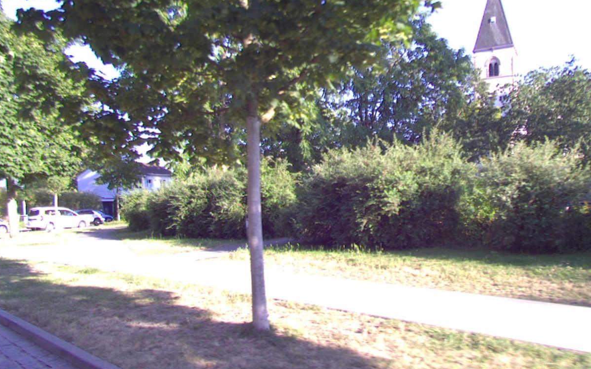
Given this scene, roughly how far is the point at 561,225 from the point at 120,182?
40.8 meters

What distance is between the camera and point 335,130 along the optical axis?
42.2 meters

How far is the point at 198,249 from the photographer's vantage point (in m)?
15.6

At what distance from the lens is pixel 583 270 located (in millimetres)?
7466

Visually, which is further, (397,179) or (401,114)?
(401,114)

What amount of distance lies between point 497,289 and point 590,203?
112 inches

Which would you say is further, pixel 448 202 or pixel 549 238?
pixel 448 202

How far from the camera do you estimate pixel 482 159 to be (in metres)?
11.5

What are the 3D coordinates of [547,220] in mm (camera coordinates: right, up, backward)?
(4799, -664, -8919)

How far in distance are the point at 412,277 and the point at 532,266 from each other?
2.09 metres

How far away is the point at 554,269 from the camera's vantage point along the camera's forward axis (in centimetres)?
769

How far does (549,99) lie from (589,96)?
747cm

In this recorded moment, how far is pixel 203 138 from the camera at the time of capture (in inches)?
226

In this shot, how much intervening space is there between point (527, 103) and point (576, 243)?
39796 mm

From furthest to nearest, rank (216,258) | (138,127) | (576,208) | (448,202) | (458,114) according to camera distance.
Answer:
(458,114), (216,258), (448,202), (576,208), (138,127)

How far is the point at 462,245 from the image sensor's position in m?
10.8

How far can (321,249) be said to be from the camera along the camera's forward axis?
43.6 ft

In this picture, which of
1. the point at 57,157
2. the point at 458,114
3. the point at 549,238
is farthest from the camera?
the point at 458,114

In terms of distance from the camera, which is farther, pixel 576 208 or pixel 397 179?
pixel 397 179

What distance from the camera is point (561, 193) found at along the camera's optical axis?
8.68 m

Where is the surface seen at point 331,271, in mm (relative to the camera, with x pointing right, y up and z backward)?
(738, -1716, -9882)

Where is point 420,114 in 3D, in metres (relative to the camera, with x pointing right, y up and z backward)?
(11.94, 6.50, -45.99)

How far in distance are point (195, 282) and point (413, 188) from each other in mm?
5033
